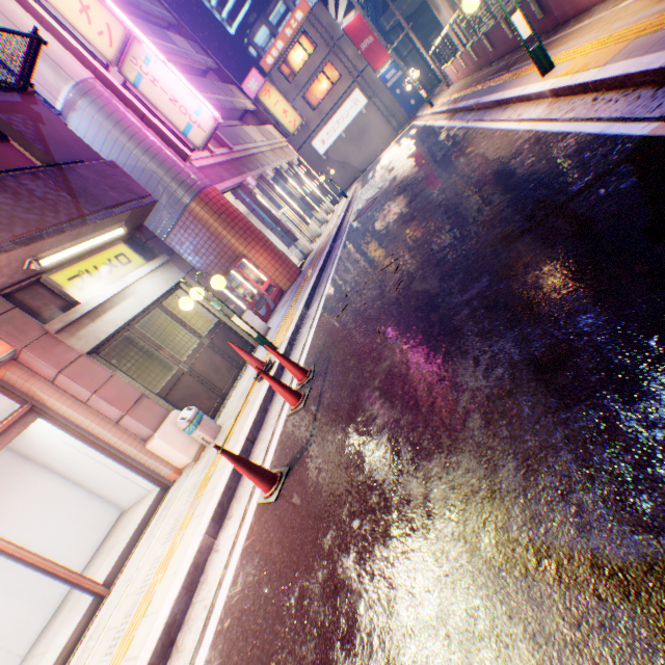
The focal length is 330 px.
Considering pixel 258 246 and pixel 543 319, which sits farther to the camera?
pixel 258 246

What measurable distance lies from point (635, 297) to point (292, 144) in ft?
119

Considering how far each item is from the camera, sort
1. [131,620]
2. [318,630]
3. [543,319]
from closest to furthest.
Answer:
[318,630], [543,319], [131,620]

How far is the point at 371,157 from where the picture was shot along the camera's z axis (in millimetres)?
32500

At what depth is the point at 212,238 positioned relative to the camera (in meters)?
12.2

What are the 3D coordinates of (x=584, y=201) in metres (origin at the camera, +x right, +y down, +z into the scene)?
(2.33, -1.21, 3.07)

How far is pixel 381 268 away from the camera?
251 inches

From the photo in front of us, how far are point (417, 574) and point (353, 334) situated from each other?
3.53m

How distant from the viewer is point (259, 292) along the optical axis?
11.6m

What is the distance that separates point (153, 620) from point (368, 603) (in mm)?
2689

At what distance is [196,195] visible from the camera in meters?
11.7

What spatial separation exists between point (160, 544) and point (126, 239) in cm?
669

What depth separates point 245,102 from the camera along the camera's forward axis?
2172 centimetres

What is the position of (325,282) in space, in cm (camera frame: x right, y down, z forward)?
(-19, -144, 950)

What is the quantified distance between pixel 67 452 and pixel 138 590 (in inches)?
162

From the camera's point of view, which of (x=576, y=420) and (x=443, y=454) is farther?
(x=443, y=454)

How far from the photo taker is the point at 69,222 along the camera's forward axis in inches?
231

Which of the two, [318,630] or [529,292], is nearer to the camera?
[318,630]

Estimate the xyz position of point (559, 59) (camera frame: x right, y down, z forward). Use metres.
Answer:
(4.21, -5.05, 6.16)

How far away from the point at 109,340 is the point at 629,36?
364 inches

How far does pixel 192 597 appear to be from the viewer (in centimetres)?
338

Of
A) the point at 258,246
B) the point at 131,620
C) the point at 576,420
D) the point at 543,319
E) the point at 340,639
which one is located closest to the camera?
the point at 576,420

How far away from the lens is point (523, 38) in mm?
5930
